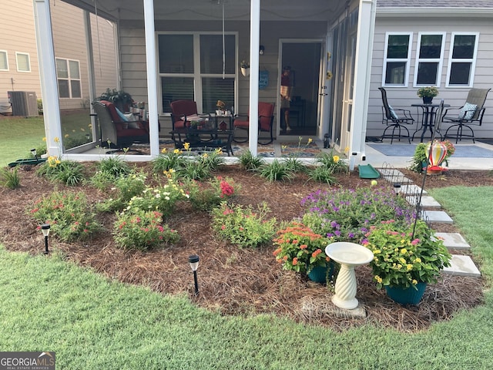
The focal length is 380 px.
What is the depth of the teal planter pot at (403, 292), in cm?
250.2
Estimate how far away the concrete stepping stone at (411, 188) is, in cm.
475.8
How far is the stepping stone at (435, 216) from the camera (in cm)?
398.4
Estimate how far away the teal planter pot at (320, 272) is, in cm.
276.4
